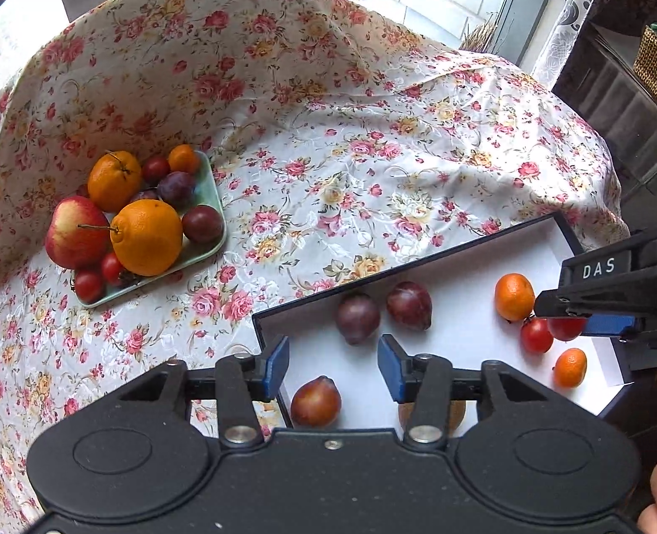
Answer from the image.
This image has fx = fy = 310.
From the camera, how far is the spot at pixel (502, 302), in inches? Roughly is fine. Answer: 10 inches
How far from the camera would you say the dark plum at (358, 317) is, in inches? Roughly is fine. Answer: 9 inches
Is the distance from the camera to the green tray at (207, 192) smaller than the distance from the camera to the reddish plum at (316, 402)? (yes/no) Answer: no
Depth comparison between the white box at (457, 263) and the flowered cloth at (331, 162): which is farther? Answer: the flowered cloth
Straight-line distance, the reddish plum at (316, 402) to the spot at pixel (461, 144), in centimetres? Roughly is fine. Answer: 33 centimetres
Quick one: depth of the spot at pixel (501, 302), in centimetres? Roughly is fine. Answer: 24 centimetres
